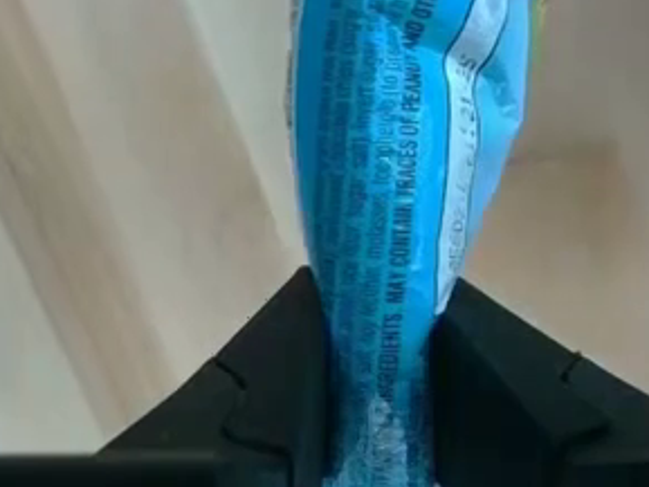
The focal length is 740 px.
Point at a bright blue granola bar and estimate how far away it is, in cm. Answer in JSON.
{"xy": [425, 28], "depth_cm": 8.1}
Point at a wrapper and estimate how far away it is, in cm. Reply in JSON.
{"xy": [387, 263], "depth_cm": 8.2}
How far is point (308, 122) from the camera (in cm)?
8.4
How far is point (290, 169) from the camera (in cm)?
19.5
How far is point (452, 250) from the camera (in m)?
0.084
